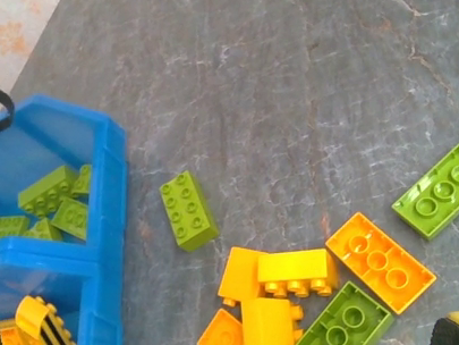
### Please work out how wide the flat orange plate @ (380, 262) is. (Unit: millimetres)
It's about 33 millimetres across.

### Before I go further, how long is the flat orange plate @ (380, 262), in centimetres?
6 centimetres, roughly.

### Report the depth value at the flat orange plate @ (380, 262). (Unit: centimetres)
I'd say 28 centimetres.

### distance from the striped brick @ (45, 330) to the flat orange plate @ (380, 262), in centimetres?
Close to 25 centimetres.

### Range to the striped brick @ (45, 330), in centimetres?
About 34 centimetres from the camera.

